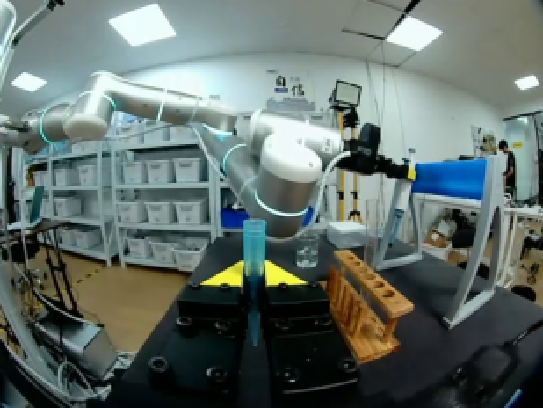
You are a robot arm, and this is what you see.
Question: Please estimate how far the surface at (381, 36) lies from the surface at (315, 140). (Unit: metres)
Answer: ~2.60m

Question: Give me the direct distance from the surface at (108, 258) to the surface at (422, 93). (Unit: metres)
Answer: ~4.99m

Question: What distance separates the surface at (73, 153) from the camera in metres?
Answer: ~1.83m

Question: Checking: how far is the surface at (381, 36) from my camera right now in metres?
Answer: ~1.76m

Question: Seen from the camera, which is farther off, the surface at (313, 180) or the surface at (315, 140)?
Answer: the surface at (315, 140)

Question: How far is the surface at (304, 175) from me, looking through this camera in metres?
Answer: ~0.33m

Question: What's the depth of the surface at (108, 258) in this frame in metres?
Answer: ~1.97m

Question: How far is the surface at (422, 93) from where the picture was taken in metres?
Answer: ~2.50m

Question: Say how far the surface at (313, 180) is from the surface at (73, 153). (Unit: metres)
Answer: ~3.00m

